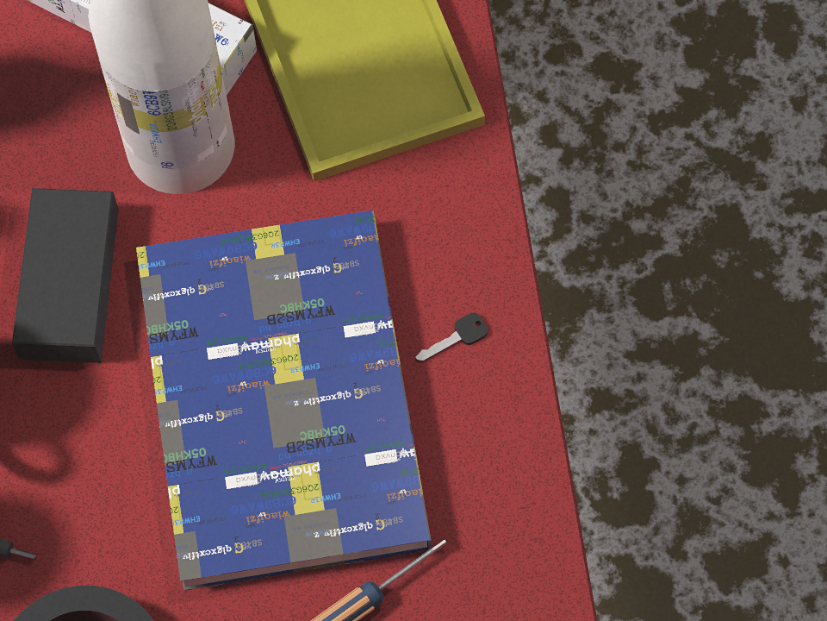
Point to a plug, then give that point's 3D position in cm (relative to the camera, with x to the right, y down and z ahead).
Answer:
[9, 550], at (-26.2, 15.6, 164.2)

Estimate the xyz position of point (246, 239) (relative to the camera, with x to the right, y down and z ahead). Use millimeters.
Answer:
(-113, -48, 1710)

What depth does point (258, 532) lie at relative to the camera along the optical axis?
1628mm

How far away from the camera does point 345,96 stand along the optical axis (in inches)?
69.77

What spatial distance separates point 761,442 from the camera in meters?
2.59

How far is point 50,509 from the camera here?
166.0cm

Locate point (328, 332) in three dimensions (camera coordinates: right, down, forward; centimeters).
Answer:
(-5.6, 1.5, 168.2)

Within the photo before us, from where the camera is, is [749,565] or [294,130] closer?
[294,130]

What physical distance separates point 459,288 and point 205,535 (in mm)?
246

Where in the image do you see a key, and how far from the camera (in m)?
[461,333], 1.699 m

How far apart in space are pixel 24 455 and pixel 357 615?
0.25m

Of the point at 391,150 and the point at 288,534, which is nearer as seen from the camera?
the point at 288,534

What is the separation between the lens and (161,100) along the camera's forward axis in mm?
1622

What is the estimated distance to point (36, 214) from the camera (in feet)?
5.61

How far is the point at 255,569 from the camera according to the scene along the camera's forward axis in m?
1.63

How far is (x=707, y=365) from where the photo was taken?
2.62 meters

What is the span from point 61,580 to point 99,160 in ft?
1.00

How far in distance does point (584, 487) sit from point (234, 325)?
0.95 m

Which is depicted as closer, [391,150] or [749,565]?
[391,150]
